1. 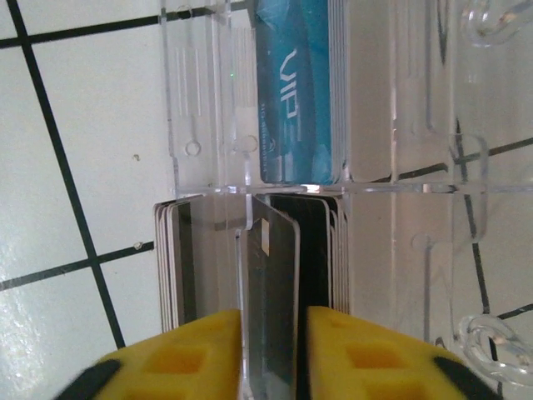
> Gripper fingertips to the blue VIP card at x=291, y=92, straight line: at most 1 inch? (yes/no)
no
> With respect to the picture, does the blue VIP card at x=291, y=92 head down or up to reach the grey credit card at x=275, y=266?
down
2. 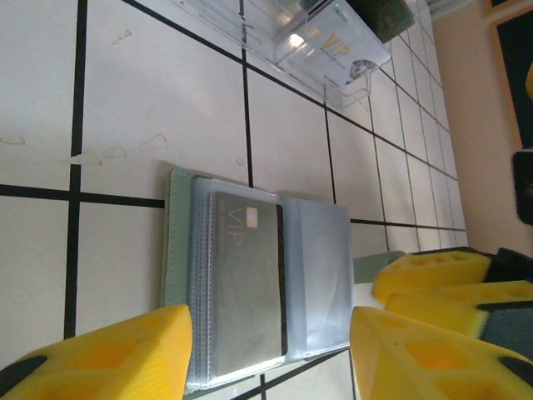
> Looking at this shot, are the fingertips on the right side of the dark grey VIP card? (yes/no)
yes
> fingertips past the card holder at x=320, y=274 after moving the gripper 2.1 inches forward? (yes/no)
no
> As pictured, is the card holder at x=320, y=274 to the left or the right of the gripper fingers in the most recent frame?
right
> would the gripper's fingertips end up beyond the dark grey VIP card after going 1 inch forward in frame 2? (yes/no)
no
